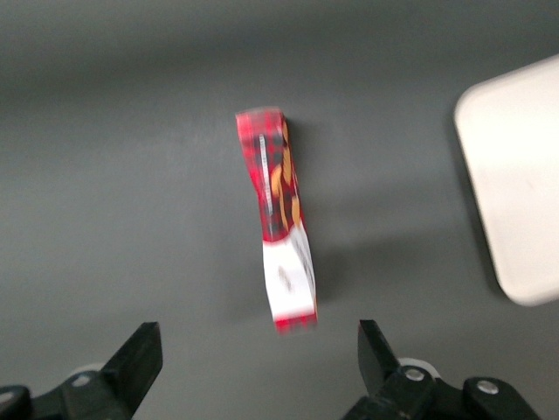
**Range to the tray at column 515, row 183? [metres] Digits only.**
0.402

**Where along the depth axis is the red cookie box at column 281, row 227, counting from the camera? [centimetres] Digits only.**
31.2

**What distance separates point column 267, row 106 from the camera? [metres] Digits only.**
0.402

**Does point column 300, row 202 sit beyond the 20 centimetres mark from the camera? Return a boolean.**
true

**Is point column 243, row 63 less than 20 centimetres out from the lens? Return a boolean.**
false

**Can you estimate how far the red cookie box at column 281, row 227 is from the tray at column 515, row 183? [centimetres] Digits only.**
29.8

